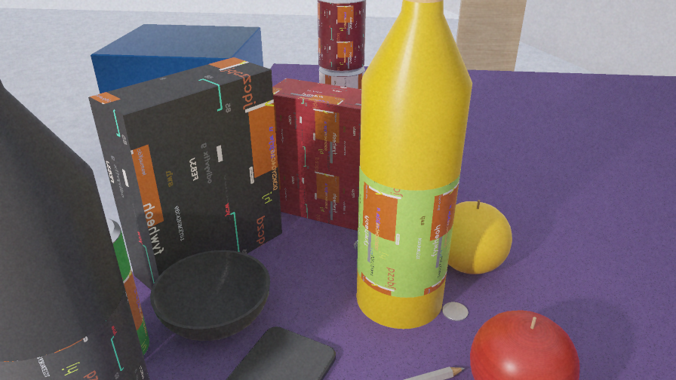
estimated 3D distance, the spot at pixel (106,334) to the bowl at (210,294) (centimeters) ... 23.8
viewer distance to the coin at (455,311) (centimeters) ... 52.2
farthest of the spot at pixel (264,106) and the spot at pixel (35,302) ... spot at pixel (264,106)
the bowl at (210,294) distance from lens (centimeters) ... 54.0
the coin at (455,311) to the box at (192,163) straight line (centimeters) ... 29.5
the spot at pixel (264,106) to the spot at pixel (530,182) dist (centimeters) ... 41.0
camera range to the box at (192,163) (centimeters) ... 50.0
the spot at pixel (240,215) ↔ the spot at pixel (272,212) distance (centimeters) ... 4.9
